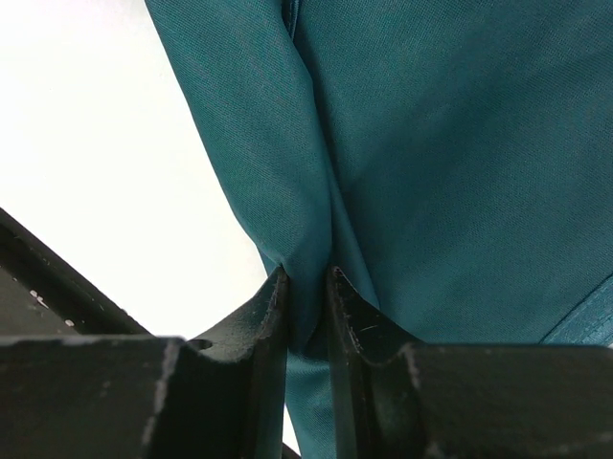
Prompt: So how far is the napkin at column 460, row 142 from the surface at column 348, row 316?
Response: 7.2 cm

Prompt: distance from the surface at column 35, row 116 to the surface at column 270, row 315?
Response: 17.5 cm

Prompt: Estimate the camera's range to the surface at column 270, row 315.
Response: 9.5 cm

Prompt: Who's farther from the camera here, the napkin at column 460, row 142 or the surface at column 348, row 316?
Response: the napkin at column 460, row 142

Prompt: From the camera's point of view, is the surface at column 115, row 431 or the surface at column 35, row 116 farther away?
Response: the surface at column 35, row 116

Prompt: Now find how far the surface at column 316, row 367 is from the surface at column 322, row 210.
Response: 5.9 cm

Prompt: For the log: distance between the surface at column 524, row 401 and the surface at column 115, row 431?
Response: 3.4 cm

